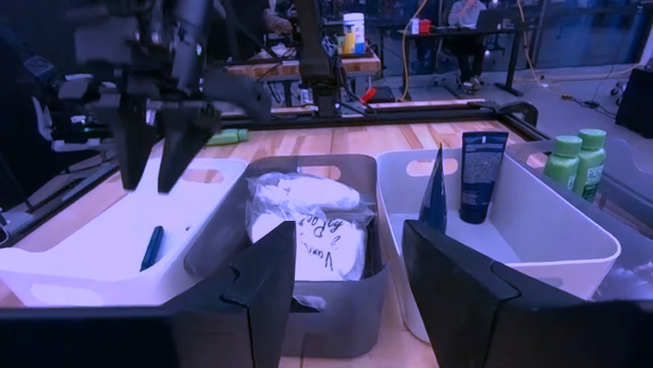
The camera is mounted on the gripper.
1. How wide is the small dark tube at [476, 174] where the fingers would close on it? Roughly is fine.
Roughly 37 mm.
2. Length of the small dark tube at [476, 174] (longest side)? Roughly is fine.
Roughly 100 mm.
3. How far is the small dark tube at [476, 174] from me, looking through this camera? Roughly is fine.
Roughly 348 mm.
